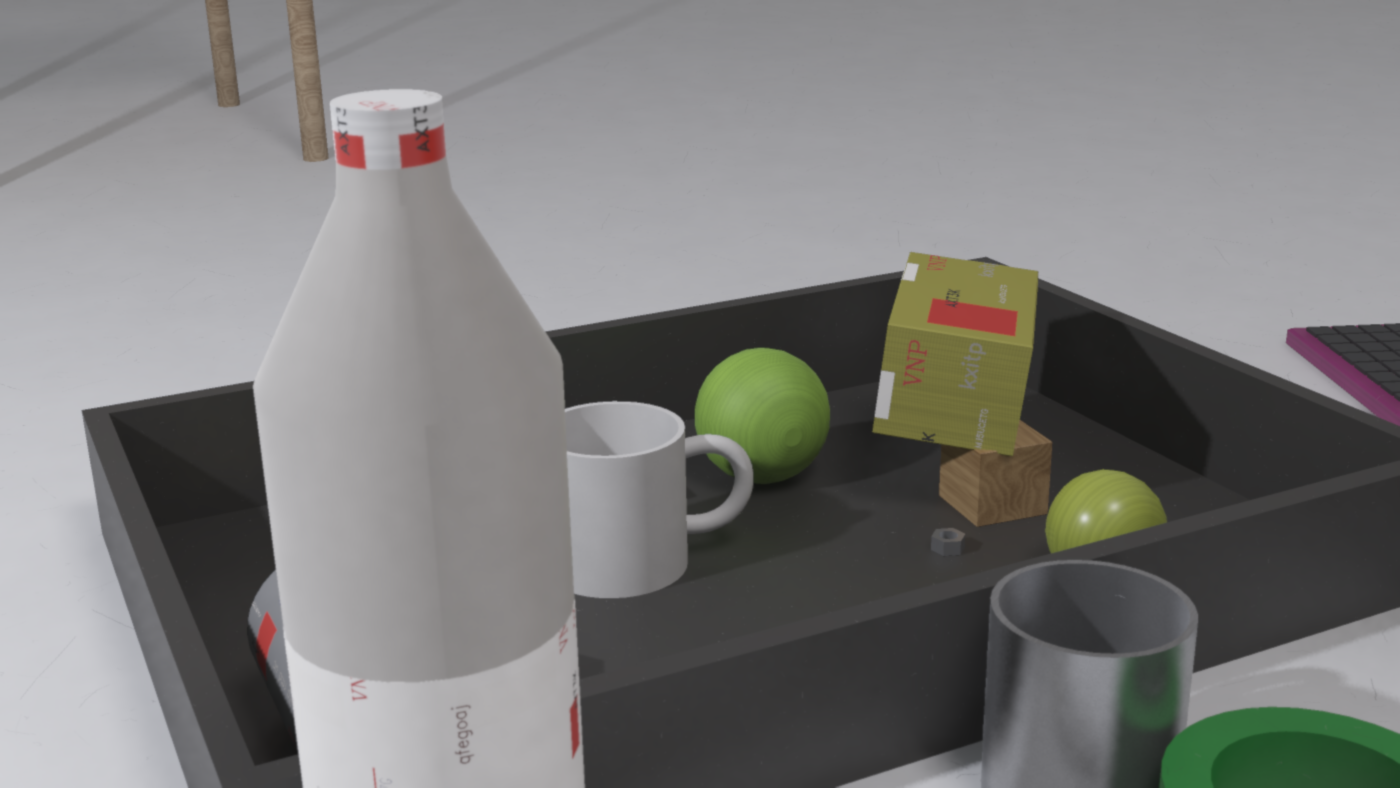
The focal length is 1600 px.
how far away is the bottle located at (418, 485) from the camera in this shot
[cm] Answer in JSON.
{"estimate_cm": 43.0}
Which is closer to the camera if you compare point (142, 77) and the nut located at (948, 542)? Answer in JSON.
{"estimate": "nut located at (948, 542)"}
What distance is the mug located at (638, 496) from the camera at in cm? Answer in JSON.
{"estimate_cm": 79.6}
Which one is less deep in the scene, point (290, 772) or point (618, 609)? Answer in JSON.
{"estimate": "point (290, 772)"}
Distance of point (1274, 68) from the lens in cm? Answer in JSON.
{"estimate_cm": 221.8}
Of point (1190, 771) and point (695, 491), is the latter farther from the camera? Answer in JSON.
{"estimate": true}
